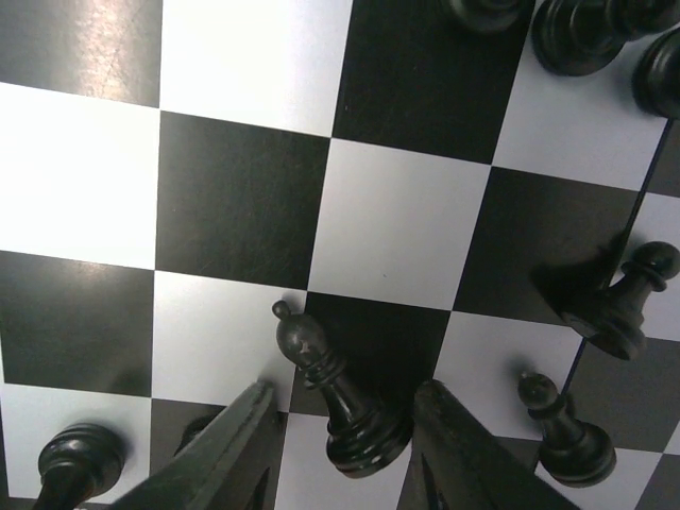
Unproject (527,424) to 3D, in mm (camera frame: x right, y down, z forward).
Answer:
(46, 41, 101)

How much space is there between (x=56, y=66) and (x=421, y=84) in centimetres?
6.4

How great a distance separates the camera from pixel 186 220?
0.081 meters

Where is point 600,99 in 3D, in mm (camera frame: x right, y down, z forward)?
(49, -29, 77)

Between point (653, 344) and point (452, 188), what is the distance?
62 mm

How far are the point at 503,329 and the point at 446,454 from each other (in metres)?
0.036

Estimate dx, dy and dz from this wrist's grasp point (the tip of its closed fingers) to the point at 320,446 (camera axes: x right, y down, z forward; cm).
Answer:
(-0.6, 1.3, 0.5)

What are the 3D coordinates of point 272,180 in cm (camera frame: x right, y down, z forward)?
(-1.3, -1.4, 7.9)

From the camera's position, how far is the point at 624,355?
0.262 feet

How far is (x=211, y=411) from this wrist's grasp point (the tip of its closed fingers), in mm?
31

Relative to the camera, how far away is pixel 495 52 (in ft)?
0.242

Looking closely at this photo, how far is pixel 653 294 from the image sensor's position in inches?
3.57

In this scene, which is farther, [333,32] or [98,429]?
[98,429]

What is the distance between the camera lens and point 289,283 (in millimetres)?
86

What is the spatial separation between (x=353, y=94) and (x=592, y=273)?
0.206 ft

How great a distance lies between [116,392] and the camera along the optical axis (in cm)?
9.3

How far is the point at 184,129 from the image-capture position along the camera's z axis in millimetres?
76

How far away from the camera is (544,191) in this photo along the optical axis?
82 mm

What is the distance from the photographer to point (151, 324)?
0.088 metres

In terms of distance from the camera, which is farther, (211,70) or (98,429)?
(98,429)

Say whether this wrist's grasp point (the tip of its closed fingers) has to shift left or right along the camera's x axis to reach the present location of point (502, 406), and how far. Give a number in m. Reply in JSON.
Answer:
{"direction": "right", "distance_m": 0.037}

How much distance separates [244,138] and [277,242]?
0.021m

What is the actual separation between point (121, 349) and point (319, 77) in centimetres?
7.0
